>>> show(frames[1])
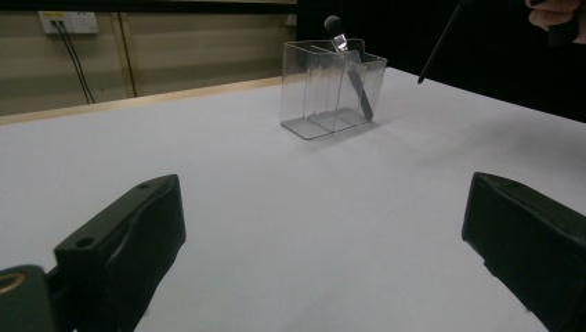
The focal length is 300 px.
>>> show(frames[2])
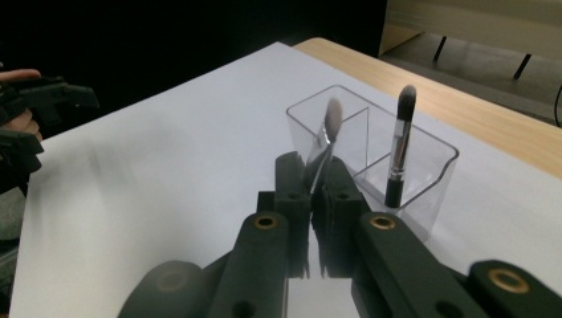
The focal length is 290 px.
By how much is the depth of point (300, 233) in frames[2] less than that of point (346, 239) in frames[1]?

146mm

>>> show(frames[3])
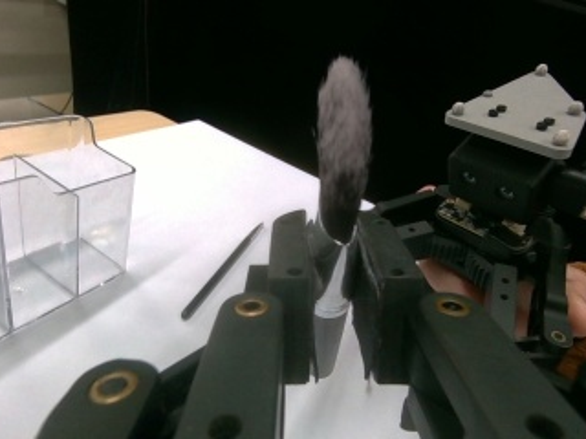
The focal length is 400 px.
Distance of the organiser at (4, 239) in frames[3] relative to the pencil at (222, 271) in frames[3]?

Roughly 157mm

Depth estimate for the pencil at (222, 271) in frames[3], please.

Roughly 320mm

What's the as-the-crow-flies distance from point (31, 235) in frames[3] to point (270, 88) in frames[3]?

Roughly 911mm

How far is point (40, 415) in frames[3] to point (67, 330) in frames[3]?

Roughly 55mm

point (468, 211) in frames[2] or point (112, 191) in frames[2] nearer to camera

Point (468, 211) in frames[2]

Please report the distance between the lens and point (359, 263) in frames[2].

Roughly 75mm

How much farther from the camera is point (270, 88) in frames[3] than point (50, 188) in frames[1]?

798mm

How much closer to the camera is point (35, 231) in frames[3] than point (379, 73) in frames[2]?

295mm

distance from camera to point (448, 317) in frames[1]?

Roughly 178mm

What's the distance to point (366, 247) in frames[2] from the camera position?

Roughly 66mm

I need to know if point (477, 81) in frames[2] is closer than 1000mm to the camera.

Nope

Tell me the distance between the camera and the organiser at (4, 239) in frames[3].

Roughly 193mm

